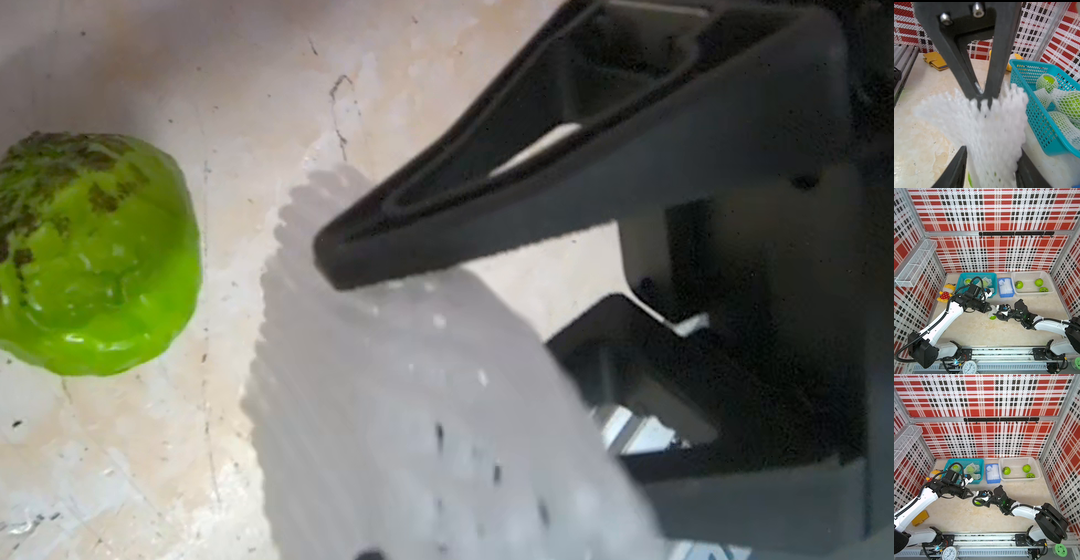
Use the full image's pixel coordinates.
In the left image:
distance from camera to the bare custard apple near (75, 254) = 19.5 cm
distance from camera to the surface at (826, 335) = 13.6 cm
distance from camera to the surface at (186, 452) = 28.0 cm
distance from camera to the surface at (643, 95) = 11.3 cm
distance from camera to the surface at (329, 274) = 12.2 cm
